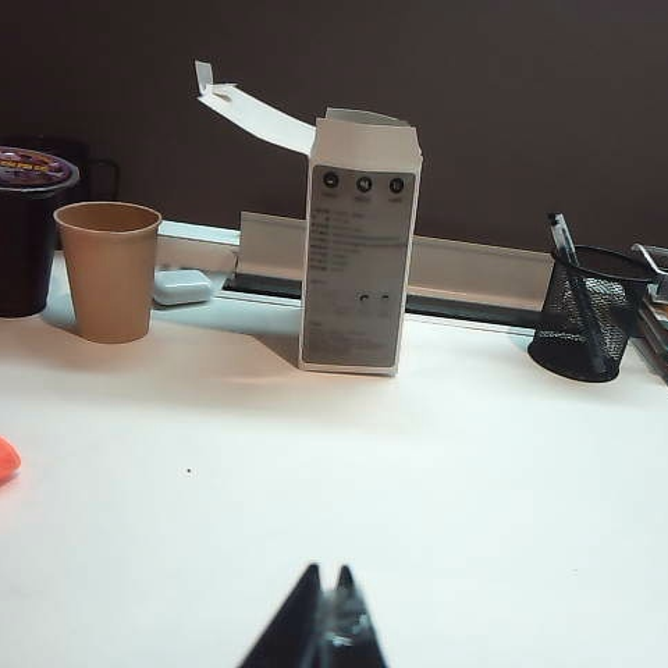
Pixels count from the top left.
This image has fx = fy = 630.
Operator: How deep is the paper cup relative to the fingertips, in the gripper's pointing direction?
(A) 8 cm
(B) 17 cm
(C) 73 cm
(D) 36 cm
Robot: D
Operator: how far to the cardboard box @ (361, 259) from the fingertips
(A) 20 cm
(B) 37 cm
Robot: B
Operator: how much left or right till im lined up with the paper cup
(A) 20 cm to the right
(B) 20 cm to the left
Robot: B
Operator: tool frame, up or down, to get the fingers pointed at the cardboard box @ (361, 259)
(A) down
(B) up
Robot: A
